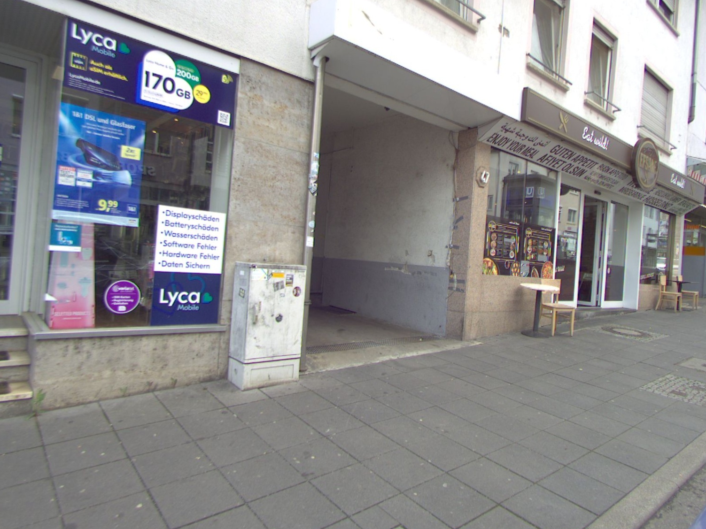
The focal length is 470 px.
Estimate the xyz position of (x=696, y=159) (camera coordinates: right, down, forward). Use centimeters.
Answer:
(943, -277, 1247)

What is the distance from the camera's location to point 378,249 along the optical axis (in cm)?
815

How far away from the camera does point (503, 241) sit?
23.3ft

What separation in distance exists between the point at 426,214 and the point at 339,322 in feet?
6.94

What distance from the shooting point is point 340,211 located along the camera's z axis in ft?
29.6

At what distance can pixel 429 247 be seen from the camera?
7228mm

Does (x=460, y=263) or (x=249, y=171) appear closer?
(x=249, y=171)

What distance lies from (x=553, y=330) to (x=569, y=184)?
3.61 m

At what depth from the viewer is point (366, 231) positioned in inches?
331

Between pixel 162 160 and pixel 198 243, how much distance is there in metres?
4.24

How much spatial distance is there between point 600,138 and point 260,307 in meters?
6.61

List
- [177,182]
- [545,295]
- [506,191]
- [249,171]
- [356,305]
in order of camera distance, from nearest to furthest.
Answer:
[249,171], [177,182], [545,295], [356,305], [506,191]

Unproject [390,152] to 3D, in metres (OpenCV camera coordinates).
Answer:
(0.65, -1.86, 7.99)

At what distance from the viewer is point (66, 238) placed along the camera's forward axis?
11.8 feet

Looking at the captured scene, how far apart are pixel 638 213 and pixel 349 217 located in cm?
713

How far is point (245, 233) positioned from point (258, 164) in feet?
2.13

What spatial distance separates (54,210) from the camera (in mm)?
3527

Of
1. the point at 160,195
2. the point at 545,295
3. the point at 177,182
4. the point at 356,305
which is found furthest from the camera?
the point at 356,305

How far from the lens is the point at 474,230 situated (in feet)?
21.8

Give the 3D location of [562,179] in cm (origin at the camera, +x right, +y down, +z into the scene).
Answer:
(402, -157, 880)

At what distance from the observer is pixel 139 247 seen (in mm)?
3854

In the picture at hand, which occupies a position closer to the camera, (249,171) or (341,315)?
(249,171)

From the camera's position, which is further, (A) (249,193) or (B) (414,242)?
(B) (414,242)
